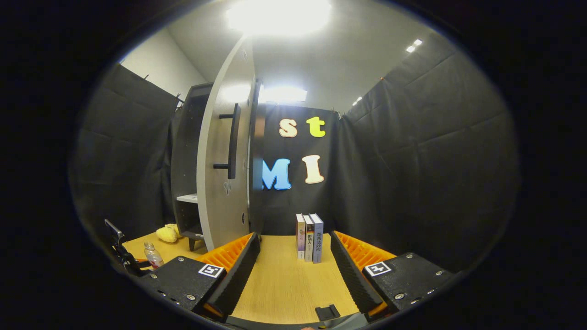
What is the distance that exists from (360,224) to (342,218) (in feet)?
0.58

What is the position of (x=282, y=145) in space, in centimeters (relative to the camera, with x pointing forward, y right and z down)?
(132.6, -11.0, -23.2)

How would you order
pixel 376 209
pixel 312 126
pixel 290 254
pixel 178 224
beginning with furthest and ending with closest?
pixel 312 126 > pixel 376 209 > pixel 290 254 > pixel 178 224

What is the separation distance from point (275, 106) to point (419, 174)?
1.39 m

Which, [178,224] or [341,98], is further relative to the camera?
[341,98]

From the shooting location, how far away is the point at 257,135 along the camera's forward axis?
1.926 feet

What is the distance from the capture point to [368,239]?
2.753 feet

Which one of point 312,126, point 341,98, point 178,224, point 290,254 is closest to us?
point 178,224

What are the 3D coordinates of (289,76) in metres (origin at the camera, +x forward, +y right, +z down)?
(2.199, -0.094, -1.910)

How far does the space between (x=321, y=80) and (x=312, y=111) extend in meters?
1.41

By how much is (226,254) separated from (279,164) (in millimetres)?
1198

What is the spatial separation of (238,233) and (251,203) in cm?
18.9

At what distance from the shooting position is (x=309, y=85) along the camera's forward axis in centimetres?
241.5

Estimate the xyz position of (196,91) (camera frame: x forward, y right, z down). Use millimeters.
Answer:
(507, -479, -427)

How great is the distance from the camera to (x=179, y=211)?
51.5cm

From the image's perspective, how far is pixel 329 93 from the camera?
262.6 centimetres

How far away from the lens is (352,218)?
1.01m

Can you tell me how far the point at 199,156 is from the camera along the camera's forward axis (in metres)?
0.18

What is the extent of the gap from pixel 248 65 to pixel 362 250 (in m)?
0.54

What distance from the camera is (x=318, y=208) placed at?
1.19 m

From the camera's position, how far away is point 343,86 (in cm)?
231.9

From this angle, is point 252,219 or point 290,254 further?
point 290,254
